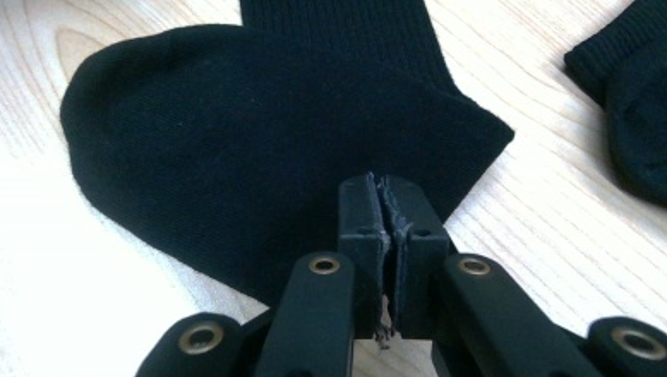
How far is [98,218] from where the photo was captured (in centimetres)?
11.1

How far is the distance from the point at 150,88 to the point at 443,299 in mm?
98

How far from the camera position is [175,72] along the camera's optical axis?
0.375 ft

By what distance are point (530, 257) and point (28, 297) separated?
145 millimetres

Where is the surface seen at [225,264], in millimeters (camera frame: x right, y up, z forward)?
(-28, -20, 97)

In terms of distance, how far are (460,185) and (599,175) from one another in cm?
5.5

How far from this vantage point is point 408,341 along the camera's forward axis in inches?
3.80

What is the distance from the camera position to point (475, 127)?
127 mm

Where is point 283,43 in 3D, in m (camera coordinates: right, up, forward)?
(-0.018, 0.053, 0.138)

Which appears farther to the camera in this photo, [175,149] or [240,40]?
[240,40]

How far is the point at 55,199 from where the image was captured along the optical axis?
0.371 ft

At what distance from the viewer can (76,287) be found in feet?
0.338

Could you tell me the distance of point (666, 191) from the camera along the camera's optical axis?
0.384ft

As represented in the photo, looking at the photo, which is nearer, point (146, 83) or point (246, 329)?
point (246, 329)

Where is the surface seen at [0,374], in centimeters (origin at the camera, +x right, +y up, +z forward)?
(-8.3, -4.6, 9.3)

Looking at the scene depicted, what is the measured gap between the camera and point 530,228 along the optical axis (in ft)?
0.387

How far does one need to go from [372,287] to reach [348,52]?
9.4 centimetres

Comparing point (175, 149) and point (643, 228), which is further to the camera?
point (643, 228)

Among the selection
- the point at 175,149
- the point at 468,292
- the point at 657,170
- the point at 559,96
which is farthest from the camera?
the point at 559,96

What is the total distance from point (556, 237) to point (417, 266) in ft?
0.226

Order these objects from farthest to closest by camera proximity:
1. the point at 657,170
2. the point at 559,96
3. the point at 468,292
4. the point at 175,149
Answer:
the point at 559,96
the point at 657,170
the point at 175,149
the point at 468,292

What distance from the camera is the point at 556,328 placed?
2.15 inches
